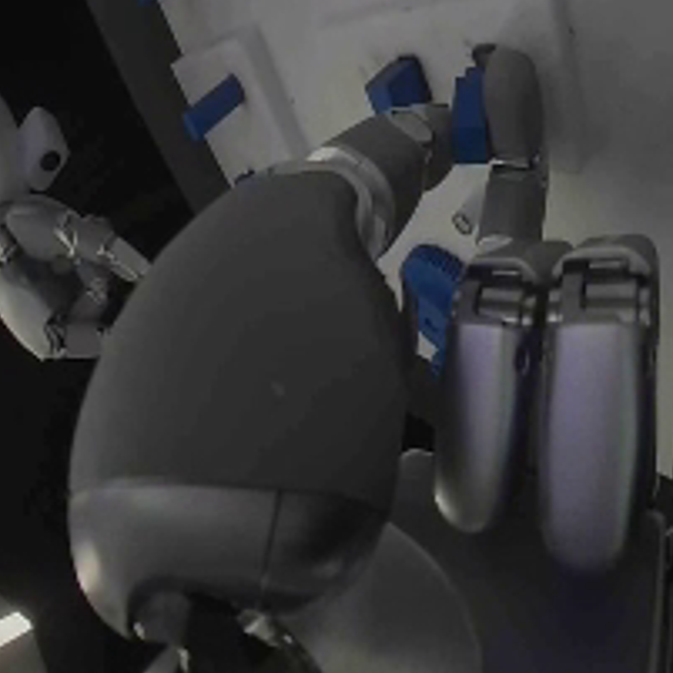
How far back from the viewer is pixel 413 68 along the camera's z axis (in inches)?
5.38

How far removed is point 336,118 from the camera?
20.1 cm

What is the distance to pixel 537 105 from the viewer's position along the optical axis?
10.5 cm

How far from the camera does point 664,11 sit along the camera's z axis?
0.240ft

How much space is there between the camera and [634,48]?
0.085 metres
